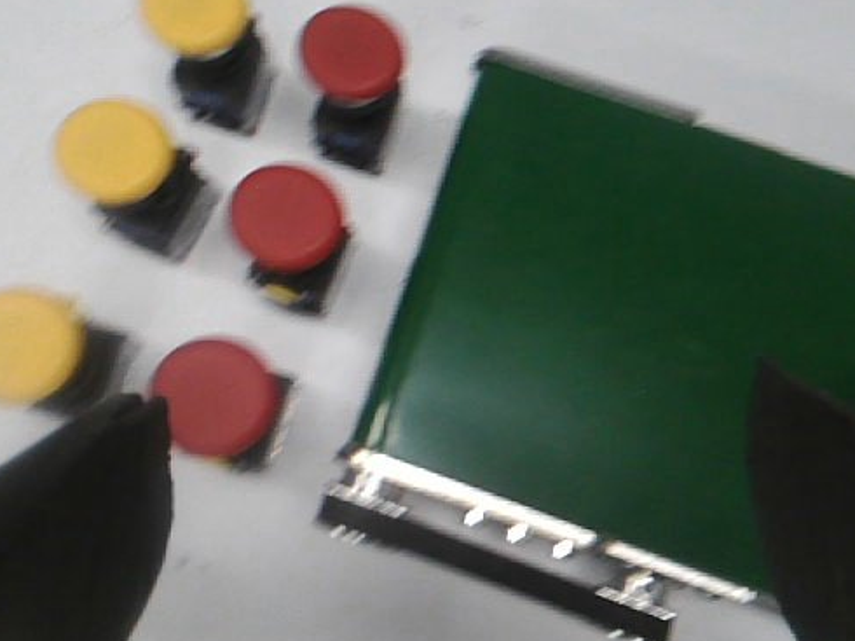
- Sweeping the yellow mushroom-capped pushbutton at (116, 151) closer to the red button at (353, 55): fingers go on which side of the yellow mushroom-capped pushbutton, left or right, in the camera view?
- Left.
- Would nudging the camera rightward bring the yellow mushroom-capped pushbutton closer to the middle of the view?
- No.
